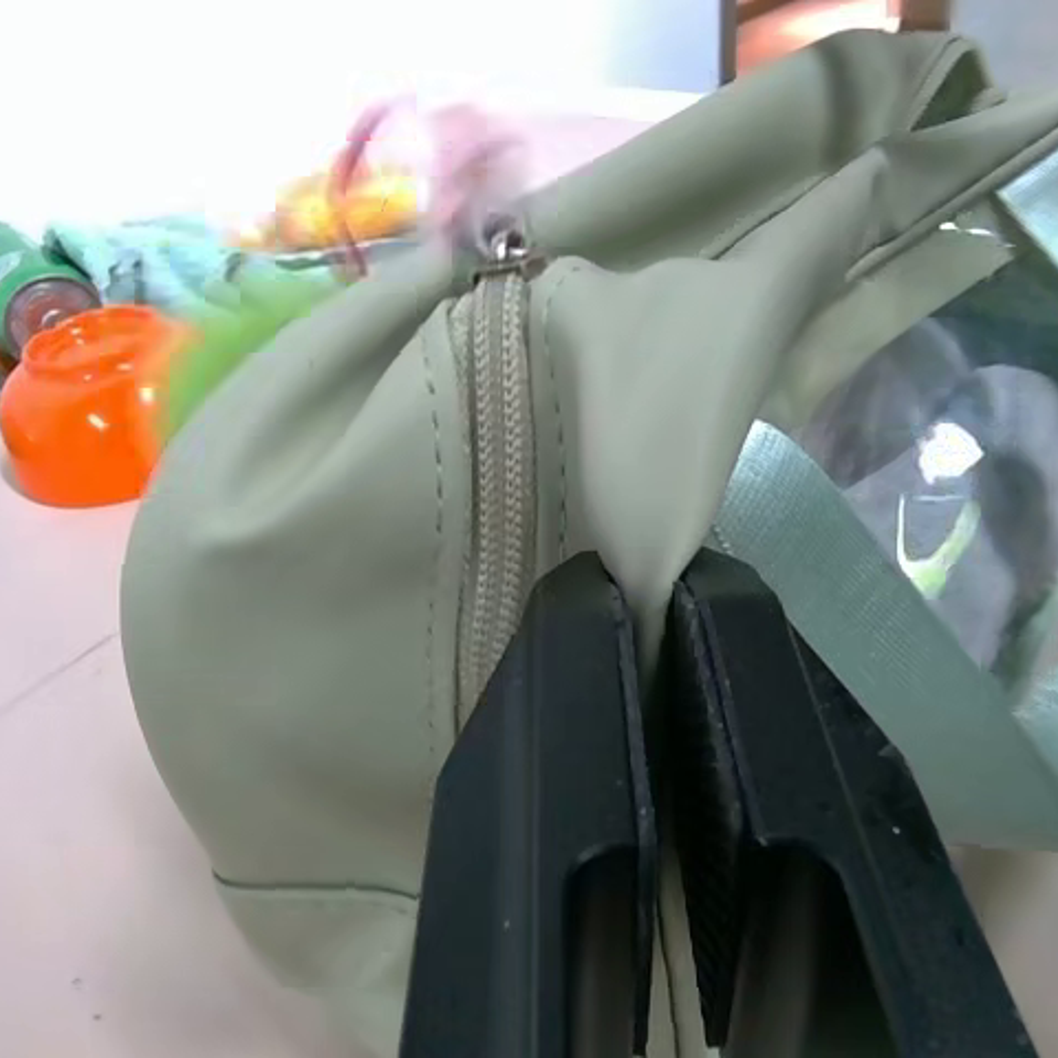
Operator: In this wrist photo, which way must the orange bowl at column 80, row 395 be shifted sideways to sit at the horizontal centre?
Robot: right
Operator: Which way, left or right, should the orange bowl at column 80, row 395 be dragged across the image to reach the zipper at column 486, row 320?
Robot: right
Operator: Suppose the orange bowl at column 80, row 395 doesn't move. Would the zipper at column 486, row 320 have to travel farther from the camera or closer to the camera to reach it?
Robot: farther
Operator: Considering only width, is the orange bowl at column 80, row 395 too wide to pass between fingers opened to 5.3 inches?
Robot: no
